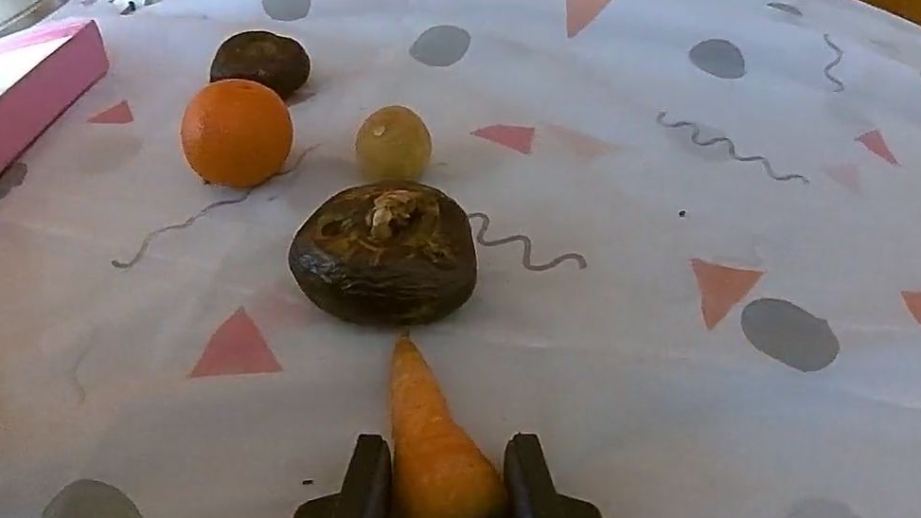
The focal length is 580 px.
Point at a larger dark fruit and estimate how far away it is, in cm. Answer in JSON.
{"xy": [387, 254], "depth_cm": 14.0}
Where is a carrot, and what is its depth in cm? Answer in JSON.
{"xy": [450, 493], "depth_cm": 10.2}
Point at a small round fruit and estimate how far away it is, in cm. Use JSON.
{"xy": [234, 130], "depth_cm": 17.5}
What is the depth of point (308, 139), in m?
0.212
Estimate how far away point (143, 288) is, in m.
0.158
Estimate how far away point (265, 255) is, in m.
0.168
